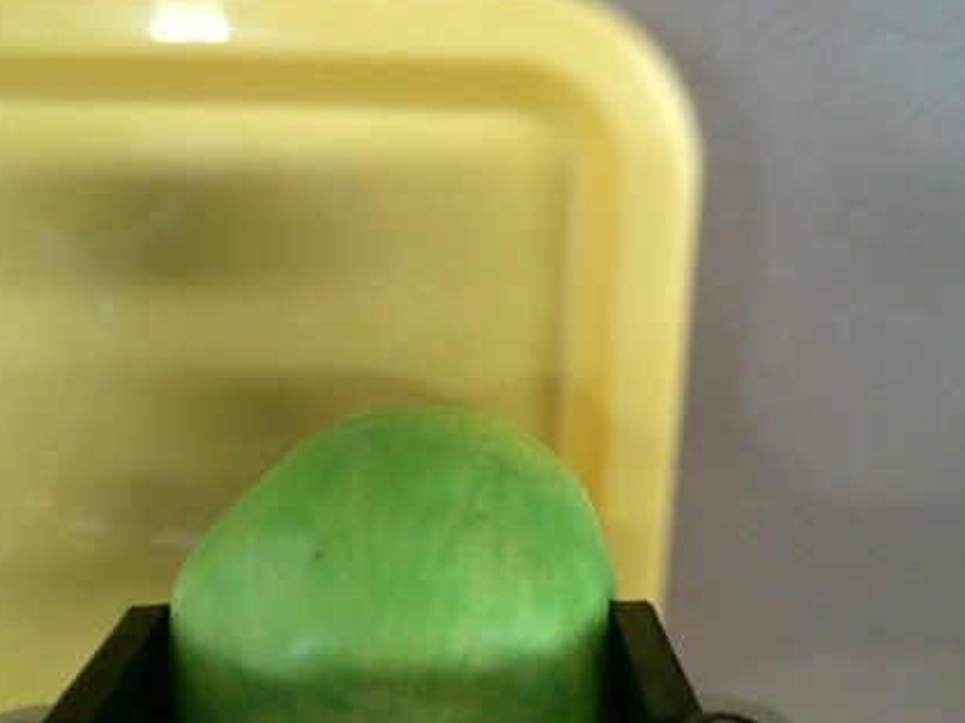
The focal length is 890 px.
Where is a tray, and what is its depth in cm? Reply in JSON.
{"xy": [63, 247], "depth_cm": 22.2}
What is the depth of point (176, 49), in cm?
18.7
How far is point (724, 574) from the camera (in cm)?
21.4
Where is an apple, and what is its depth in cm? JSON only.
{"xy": [390, 613], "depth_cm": 12.2}
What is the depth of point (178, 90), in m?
0.203
